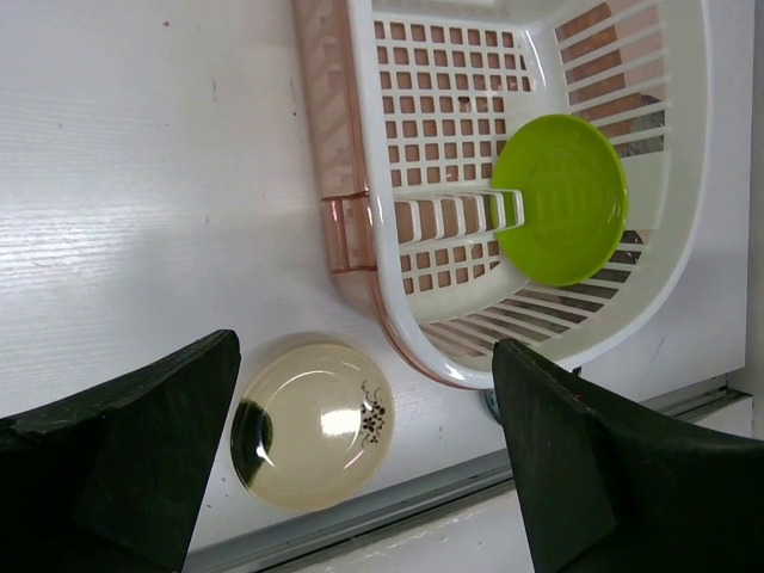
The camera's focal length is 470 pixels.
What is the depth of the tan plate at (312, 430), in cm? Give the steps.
True span ≈ 15.2 cm
Edges: (264, 500), (362, 354)
Span in pixels = √((362 - 264)² + (500 - 354)²) = 176 px
Distance = focal length × true span / span in pixels = 470 × 15.2 / 176 = 40.6 cm
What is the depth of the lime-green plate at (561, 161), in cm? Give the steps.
True span ≈ 14.8 cm
Edges: (552, 115), (569, 284)
Span in pixels = √((569 - 552)² + (284 - 115)²) = 170 px
Distance = focal length × true span / span in pixels = 470 × 14.8 / 170 = 40.9 cm
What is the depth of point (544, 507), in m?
0.102
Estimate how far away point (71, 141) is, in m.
0.333
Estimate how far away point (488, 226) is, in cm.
44.4
